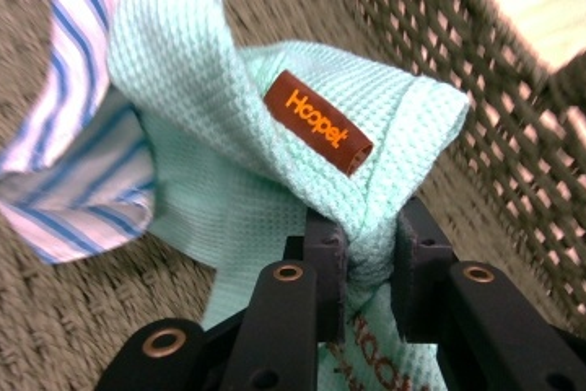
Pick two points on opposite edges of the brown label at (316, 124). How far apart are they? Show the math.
Physical size: about 1.1 cm
Endpoints: (304, 139), (331, 107)
Size in pixels = sqrt((331 - 304)^2 + (139 - 107)^2) = 42 px
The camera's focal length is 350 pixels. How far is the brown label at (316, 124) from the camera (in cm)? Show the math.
Depth = focal length * physical size / size in pixels = 350 * 1.1 / 42 = 9.2 cm
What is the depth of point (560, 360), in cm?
4.9
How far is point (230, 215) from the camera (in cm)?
11.9
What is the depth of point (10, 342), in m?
0.132
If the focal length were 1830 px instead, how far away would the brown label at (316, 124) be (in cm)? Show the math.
Depth = focal length * physical size / size in pixels = 1830 * 1.1 / 42 = 47.9 cm
